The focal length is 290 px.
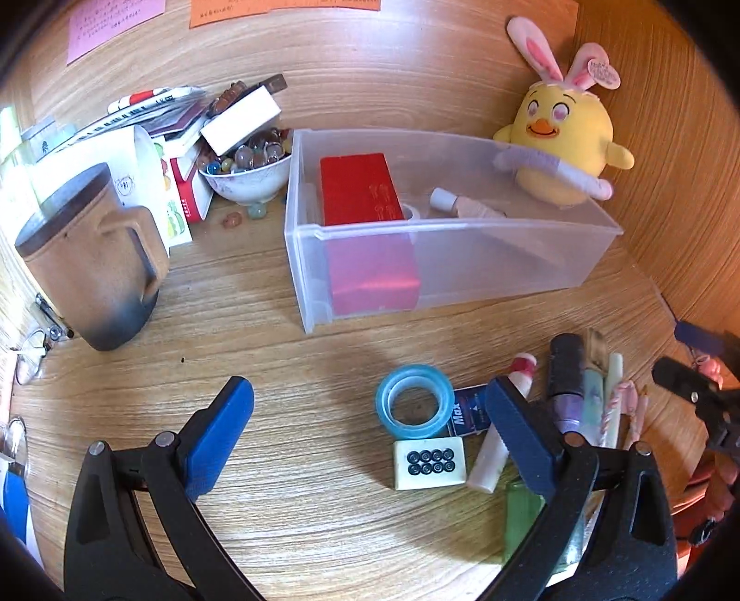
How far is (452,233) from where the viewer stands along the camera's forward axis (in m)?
0.135

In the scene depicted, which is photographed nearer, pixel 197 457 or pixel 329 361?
pixel 197 457

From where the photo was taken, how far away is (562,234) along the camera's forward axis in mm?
151

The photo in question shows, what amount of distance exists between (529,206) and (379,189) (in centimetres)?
21.8

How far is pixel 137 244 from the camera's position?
14.4cm

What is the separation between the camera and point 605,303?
20.7 cm

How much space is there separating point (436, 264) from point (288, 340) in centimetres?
10.0

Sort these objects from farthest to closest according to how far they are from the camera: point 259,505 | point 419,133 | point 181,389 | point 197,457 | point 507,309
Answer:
point 419,133 → point 507,309 → point 181,389 → point 259,505 → point 197,457

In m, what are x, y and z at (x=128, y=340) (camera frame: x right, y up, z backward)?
(-0.179, -0.031, -0.153)

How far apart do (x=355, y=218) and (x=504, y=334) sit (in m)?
0.130

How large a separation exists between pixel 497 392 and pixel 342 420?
0.083 meters

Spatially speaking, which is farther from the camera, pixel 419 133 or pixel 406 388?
pixel 419 133

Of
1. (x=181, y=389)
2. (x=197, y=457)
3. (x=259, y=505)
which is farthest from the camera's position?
(x=181, y=389)

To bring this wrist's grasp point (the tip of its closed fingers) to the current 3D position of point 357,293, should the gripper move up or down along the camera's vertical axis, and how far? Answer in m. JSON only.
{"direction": "up", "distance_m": 0.038}

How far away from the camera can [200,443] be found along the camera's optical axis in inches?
2.51

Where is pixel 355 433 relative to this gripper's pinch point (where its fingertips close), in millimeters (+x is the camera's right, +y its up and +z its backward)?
(-7, -35, -6)

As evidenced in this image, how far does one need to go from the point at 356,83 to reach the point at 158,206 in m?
0.250

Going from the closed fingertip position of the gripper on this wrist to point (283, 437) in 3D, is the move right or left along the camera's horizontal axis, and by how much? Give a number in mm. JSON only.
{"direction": "left", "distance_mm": 45}

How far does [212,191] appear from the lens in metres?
0.263

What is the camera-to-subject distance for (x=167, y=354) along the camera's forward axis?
15.4 cm

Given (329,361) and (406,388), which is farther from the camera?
(329,361)

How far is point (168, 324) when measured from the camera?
0.169 meters

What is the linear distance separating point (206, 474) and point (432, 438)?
4.19 inches

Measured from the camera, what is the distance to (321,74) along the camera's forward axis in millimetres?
241

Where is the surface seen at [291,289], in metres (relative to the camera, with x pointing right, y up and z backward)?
(-0.056, 0.007, -0.197)

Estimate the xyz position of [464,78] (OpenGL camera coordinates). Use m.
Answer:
(0.123, 0.289, -0.275)

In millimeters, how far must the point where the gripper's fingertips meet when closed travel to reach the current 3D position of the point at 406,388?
26
